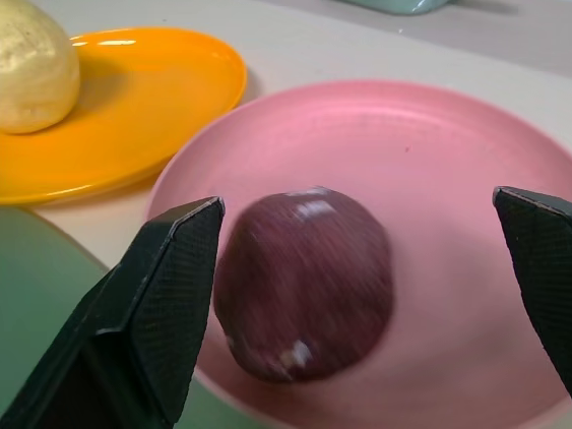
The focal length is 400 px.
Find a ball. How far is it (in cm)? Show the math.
Position in the image: (303, 284)
Opposite edges: (297, 191), (309, 380)
Span in the image = √((309 − 297)² + (380 − 191)²) = 189 px
Real span ≈ 6.0 cm
Depth = focal length × real span / span in the image = 400 × 6.0 / 189 = 12.7 cm
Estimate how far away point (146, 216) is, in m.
0.16
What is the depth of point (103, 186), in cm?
19.1
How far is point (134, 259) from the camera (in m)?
0.07
